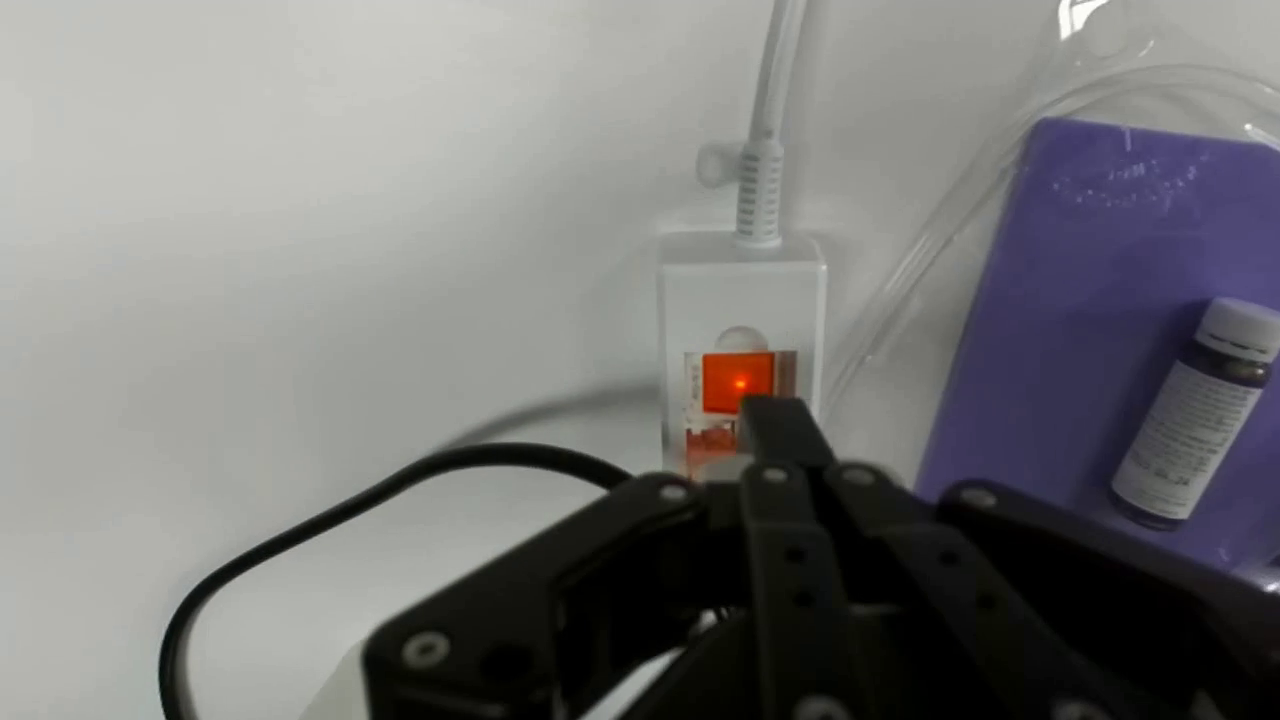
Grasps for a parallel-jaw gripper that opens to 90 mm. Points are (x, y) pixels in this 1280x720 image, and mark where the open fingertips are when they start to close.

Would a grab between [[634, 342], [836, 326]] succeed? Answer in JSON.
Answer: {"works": true}

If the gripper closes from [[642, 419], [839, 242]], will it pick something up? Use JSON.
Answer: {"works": true}

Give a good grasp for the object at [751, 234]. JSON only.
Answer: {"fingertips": [[628, 296], [842, 290]]}

